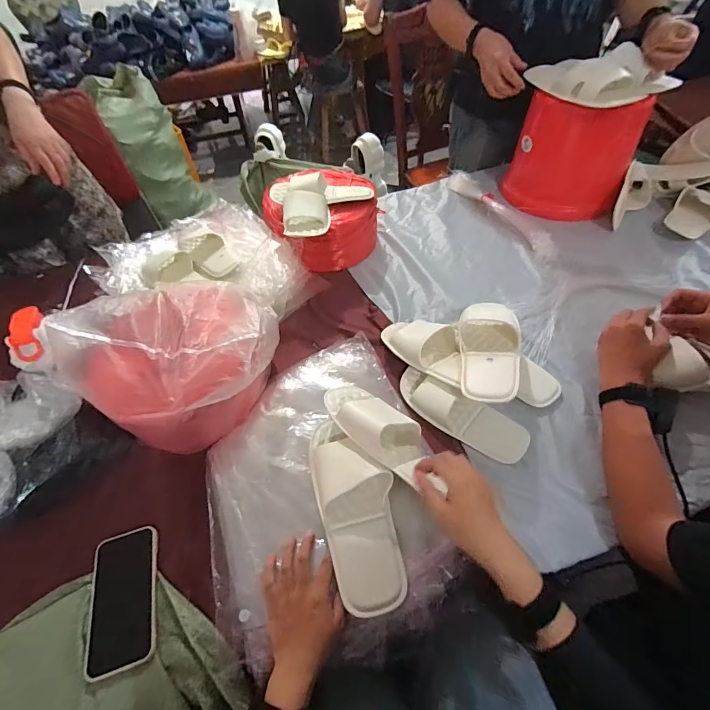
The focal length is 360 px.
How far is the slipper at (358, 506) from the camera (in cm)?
50.8
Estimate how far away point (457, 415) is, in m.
0.592
